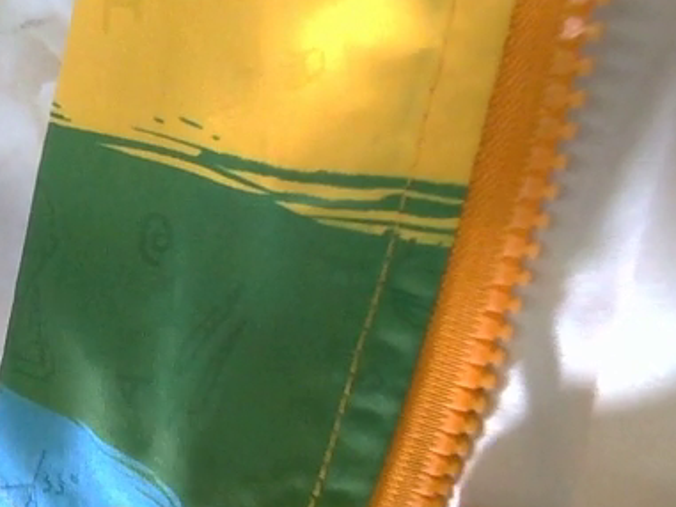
I'd like to know how much farther point column 212, row 252 is than point column 527, row 211 from where the camera is. 2 centimetres farther.
What distance is point column 417, row 68 from the camera at? The depth is 8 centimetres.
Less than 5 centimetres between the lens and point column 325, row 101? Reply YES or NO. NO.
Say which is nearer to the lens: point column 463, row 272 or point column 155, row 426. Point column 463, row 272.
Say the depth of point column 508, row 151. Roughly 8 centimetres.
